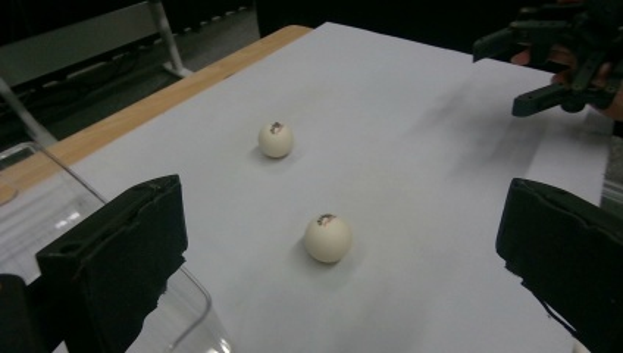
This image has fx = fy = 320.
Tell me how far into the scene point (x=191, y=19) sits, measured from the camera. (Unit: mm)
The camera is 2170 mm from point (x=191, y=19).
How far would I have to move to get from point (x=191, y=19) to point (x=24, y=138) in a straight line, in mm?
About 1254 mm.
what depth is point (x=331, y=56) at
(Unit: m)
About 0.551 m from the camera.
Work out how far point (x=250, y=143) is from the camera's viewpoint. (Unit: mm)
That's 394 mm.
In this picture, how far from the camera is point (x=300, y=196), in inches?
Point (x=300, y=196) sits about 13.1 in away.
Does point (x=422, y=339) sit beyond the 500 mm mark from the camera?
No.
